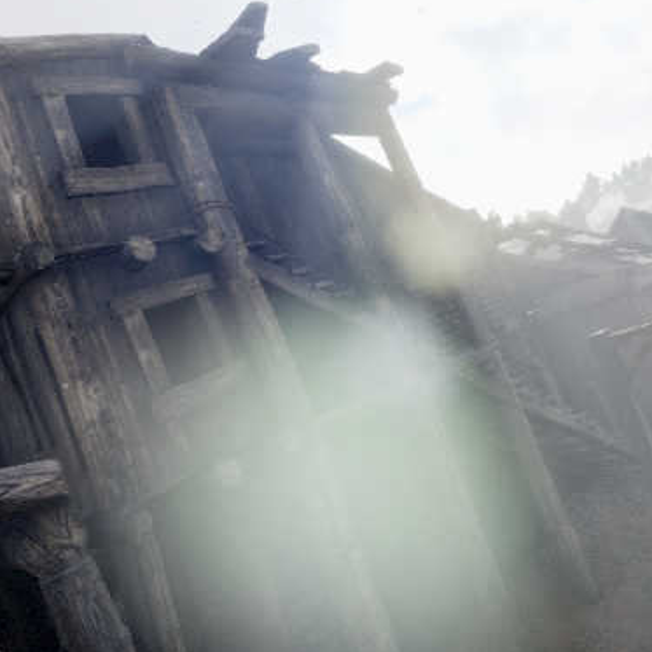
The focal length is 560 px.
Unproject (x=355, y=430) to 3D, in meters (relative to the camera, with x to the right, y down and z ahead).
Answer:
(0.63, 1.95, 10.66)

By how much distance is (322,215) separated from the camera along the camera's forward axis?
477 inches

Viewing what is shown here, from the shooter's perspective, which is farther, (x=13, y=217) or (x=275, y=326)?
(x=275, y=326)

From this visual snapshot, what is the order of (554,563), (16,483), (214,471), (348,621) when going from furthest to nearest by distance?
(554,563), (348,621), (214,471), (16,483)

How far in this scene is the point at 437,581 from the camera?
10797 millimetres

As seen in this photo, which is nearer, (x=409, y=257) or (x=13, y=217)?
(x=13, y=217)

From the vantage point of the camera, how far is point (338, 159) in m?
13.0

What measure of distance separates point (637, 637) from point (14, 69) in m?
11.9

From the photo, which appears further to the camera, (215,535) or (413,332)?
(413,332)

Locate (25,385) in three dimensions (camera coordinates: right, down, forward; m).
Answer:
(-3.35, 0.65, 7.12)

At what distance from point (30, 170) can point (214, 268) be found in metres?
2.27

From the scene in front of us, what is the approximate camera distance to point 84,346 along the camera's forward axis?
21.3 ft

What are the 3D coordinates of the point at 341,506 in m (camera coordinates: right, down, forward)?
(0.26, 2.31, 7.42)

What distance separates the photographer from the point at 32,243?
6.26 m

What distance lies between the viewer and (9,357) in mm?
7606

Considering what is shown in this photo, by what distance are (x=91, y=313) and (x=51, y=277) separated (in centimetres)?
55

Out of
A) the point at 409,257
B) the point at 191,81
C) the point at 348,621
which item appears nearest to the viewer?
the point at 348,621

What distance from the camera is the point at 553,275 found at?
17.7 metres

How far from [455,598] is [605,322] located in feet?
32.4

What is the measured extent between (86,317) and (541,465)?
8.01 metres

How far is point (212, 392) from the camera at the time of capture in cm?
714

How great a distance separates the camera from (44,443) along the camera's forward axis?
7.33 metres

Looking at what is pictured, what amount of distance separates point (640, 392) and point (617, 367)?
363 inches
